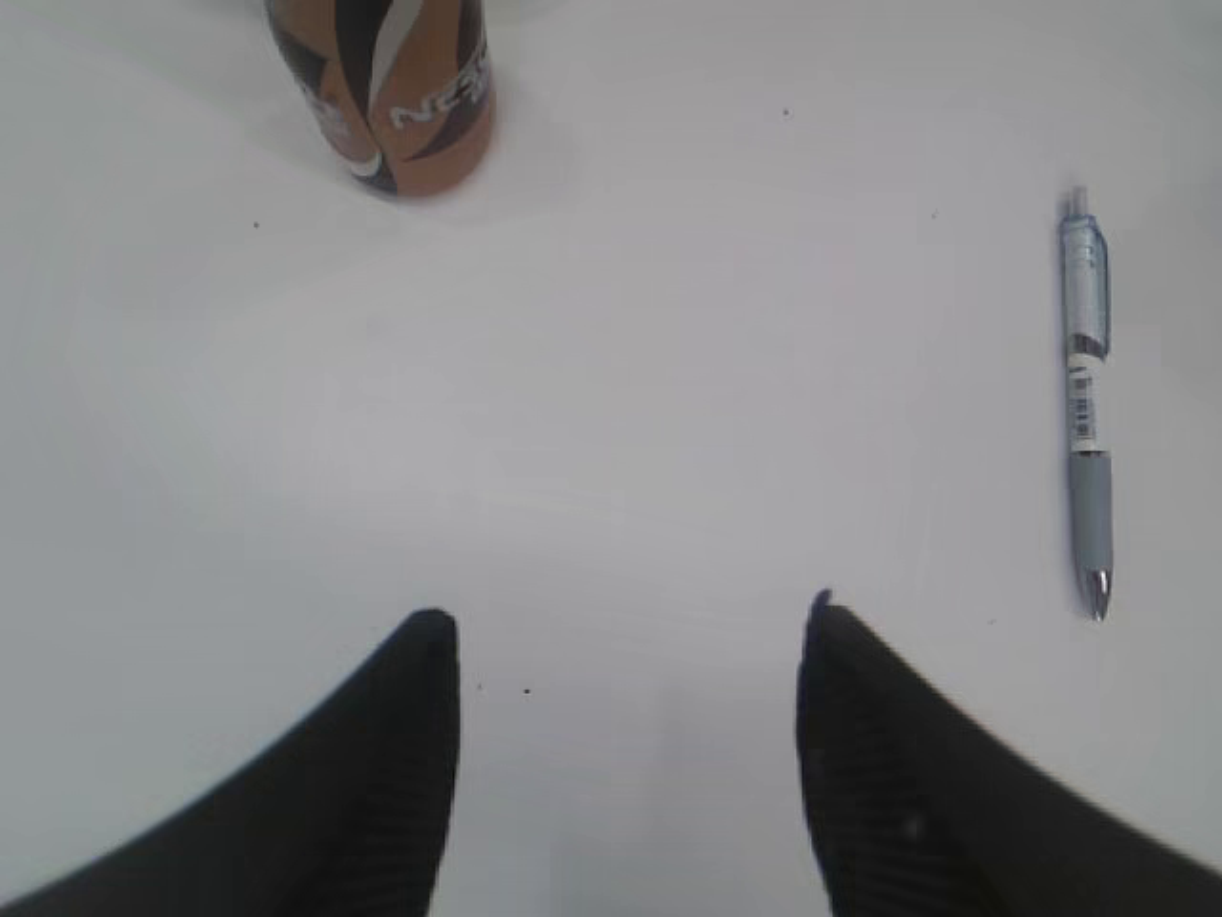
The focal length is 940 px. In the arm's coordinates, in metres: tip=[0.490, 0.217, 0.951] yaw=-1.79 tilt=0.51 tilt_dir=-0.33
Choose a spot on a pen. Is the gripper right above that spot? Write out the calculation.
Pen: at (1083, 249)
Going straight down, the gripper lands at: (582, 605)
Offset right in the picture ≈ 0.173 m
Offset up in the picture ≈ 0.125 m
Picture right, in the arm's axes = (cos(yaw), sin(yaw)) = (cos(-1.79), sin(-1.79)) = (-0.217, -0.976)
Picture up, in the arm's axes = (-sin(yaw), cos(yaw)) = (0.976, -0.217)
Move = offset right · picture right + offset up · picture up = 0.173 · (-0.217, -0.976) + 0.125 · (0.976, -0.217) = (0.084, -0.196) m
Goal = tip + move = (0.490, 0.217) + (0.084, -0.196) = (0.574, 0.021) m
Length of the move = √(0.084² + (-0.196)²) = 0.213 m
Lined up (within 0.02 m)? 0.213 ≥ 0.02, so no
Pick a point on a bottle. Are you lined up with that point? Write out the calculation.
Bottle: at (392, 75)
Going straight down, the gripper lands at: (582, 605)
Offset right in the picture ≈ -0.053 m
Offset up in the picture ≈ 0.139 m
Picture right, in the arm's axes = (cos(yaw), sin(yaw)) = (cos(-1.79), sin(-1.79)) = (-0.217, -0.976)
Picture up, in the arm's axes = (-sin(yaw), cos(yaw)) = (0.976, -0.217)
Move = offset right · picture right + offset up · picture up = -0.053 · (-0.217, -0.976) + 0.139 · (0.976, -0.217) = (0.147, 0.022) m
Goal = tip + move = (0.490, 0.217) + (0.147, 0.022) = (0.637, 0.239) m
Length of the move = √(0.147² + 0.022²) = 0.149 m
Lined up (within 0.02 m)? 0.149 ≥ 0.02, so no
